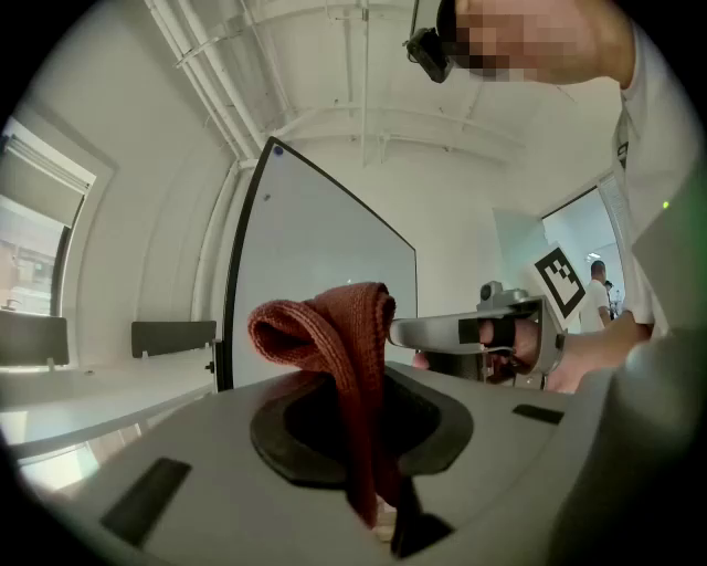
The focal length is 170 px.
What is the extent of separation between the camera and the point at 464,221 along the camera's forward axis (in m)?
1.62

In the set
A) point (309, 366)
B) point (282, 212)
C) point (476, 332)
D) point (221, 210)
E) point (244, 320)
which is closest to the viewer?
point (309, 366)

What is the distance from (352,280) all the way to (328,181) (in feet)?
1.30

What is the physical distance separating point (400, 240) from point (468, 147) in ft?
6.93

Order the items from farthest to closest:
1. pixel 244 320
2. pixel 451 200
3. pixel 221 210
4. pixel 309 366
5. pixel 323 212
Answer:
pixel 451 200
pixel 221 210
pixel 323 212
pixel 244 320
pixel 309 366

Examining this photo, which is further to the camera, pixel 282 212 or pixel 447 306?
pixel 447 306

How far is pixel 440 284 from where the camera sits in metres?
1.53

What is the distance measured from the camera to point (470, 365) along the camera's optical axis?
5.32 inches

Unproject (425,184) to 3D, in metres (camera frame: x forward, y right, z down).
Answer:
(1.761, 0.863, -1.183)

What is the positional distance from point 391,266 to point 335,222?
18.75 inches

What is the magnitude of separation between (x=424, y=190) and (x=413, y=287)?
4.225ft

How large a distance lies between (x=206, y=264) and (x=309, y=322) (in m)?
1.82

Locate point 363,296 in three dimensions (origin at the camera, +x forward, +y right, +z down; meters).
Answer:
(0.090, 0.005, 0.008)

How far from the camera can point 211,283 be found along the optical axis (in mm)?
1331

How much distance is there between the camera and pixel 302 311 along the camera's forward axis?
0.08 metres

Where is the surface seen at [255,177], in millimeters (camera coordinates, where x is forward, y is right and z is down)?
(362, -262, -277)

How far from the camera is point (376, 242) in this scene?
830 millimetres

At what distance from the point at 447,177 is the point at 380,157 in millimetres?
905

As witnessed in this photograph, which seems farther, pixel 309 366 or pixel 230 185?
pixel 230 185

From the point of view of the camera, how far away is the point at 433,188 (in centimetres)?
174.2

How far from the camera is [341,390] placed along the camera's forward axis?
74 millimetres

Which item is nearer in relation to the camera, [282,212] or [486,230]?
[282,212]

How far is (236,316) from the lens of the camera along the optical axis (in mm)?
324
